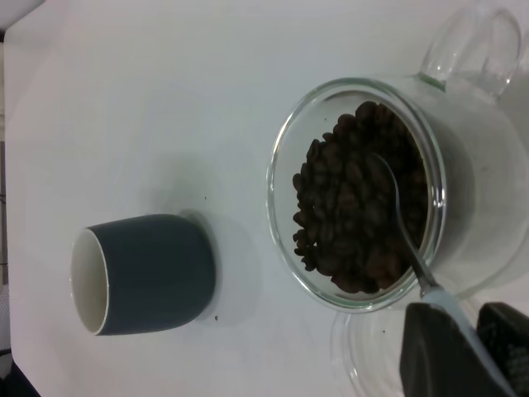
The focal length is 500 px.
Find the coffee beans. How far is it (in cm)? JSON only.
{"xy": [355, 208], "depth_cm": 19.3}
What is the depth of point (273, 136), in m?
0.34
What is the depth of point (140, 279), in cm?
35.2
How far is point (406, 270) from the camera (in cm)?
18.1
